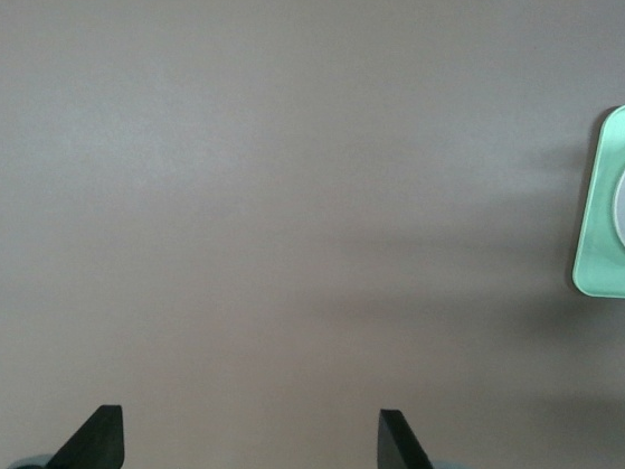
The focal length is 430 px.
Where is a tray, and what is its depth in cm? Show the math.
Location: (600, 209)
Edge pixels: (602, 124), (602, 297)
Size in the image = 297 - 124 = 173 px
Actual size ≈ 24.4 cm
Distance = focal length · actual size / size in the image = 430 · 24.4 / 173 = 60.6 cm
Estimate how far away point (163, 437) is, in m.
0.680
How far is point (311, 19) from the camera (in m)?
0.567
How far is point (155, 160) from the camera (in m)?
0.601
